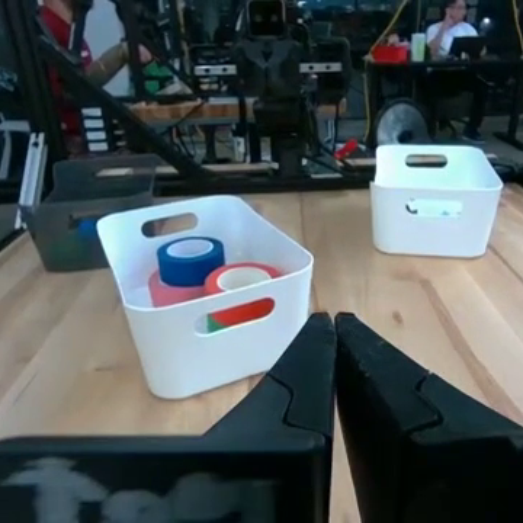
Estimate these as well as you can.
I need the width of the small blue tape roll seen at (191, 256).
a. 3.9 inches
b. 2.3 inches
b. 2.3 inches
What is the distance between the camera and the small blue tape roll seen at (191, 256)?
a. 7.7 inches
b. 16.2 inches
b. 16.2 inches
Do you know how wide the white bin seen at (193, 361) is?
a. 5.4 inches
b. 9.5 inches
a. 5.4 inches
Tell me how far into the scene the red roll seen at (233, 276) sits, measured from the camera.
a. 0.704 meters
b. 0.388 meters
b. 0.388 meters
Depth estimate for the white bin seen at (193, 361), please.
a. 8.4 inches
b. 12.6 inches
b. 12.6 inches
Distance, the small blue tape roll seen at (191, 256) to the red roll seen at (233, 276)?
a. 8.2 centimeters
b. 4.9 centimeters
b. 4.9 centimeters
